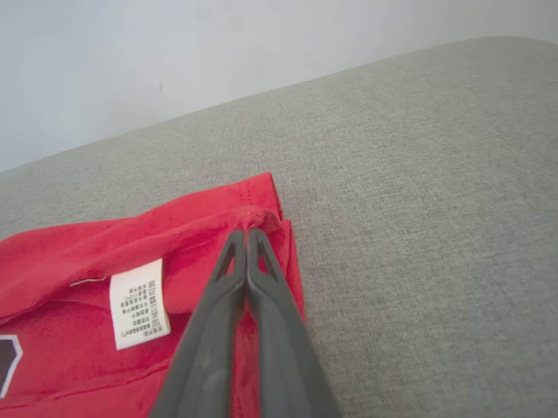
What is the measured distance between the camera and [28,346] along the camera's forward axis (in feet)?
0.420

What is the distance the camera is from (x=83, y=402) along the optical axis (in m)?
0.102

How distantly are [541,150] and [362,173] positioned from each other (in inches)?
3.90

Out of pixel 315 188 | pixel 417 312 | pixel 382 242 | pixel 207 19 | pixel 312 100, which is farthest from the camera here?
pixel 207 19

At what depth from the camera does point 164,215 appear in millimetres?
149

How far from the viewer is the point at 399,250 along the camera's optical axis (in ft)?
0.452

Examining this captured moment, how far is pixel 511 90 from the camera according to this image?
0.746 feet

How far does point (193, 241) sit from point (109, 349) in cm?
6.4

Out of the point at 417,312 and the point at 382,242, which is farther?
the point at 382,242

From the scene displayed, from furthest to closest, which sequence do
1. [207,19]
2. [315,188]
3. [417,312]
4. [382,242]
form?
[207,19] → [315,188] → [382,242] → [417,312]

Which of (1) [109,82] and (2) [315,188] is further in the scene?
(1) [109,82]

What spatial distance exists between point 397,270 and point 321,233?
4.1 centimetres

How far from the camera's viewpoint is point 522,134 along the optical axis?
7.19 inches

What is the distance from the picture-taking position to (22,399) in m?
0.110

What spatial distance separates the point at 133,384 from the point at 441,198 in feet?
0.563

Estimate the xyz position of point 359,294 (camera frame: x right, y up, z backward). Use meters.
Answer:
(0.036, -0.038, -0.125)

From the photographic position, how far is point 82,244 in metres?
0.147

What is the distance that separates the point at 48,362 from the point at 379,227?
0.177m

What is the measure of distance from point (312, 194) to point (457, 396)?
11.7cm

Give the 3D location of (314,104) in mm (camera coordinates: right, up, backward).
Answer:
(33, 98, -276)

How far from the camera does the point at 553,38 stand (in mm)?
477

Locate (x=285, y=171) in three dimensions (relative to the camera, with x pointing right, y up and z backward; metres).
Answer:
(0.004, 0.026, -0.197)

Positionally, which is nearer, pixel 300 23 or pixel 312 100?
pixel 312 100
